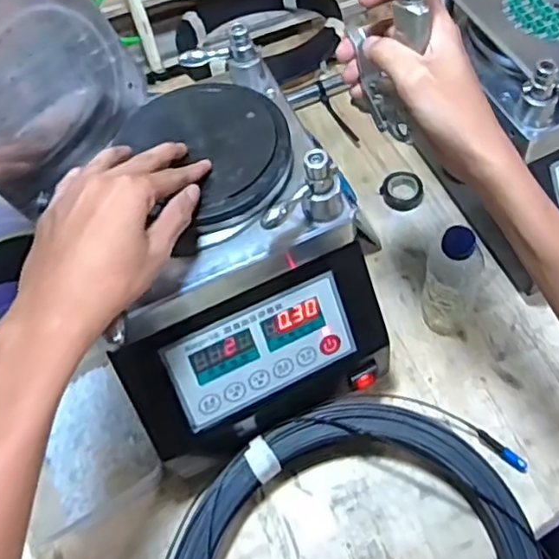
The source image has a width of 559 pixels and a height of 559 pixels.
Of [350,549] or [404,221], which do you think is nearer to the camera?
[350,549]

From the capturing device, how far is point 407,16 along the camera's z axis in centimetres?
37.0

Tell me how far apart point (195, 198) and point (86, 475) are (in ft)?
1.112

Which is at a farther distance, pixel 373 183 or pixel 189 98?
pixel 373 183

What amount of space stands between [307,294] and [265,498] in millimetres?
216

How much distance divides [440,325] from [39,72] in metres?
0.471

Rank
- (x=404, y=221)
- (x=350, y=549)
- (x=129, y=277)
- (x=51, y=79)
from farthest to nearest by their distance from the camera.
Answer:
(x=404, y=221)
(x=350, y=549)
(x=51, y=79)
(x=129, y=277)

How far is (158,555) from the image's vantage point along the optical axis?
2.155ft

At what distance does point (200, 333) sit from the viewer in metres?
0.549

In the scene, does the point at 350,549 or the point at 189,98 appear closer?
the point at 189,98

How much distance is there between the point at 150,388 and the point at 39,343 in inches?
6.90

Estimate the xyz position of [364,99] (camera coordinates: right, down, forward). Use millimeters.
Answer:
(65, -139, 451)

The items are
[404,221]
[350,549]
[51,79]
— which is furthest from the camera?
[404,221]

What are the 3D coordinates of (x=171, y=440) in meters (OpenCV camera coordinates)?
(-0.084, 0.127, 0.585)

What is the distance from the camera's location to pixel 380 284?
0.743 meters

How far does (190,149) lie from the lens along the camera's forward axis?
528 mm

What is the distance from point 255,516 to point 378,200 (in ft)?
1.224

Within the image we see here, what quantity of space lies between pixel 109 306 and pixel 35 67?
0.224m

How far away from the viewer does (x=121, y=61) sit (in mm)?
566

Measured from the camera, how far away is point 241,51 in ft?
1.850

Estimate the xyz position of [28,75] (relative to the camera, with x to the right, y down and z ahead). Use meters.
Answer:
(-0.195, -0.164, 0.501)

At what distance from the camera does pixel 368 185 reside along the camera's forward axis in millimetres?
805

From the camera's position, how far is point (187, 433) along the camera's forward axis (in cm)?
58.4
